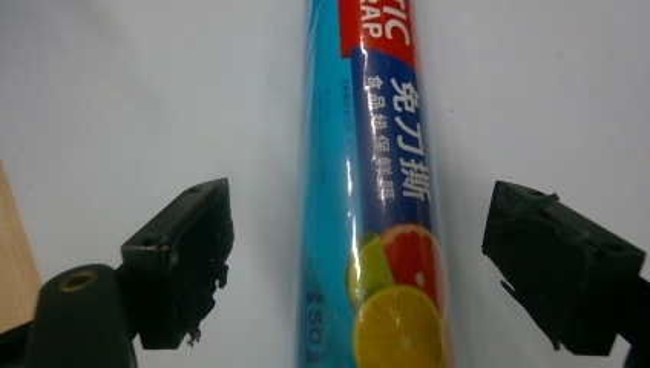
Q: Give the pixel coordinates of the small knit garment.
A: I'd need a view that shows the small knit garment, and this one doesn't.
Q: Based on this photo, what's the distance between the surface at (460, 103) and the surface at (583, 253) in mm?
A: Roughly 150 mm
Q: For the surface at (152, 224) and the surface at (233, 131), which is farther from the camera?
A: The surface at (233, 131)
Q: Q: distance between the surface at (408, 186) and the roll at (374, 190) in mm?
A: Roughly 13 mm
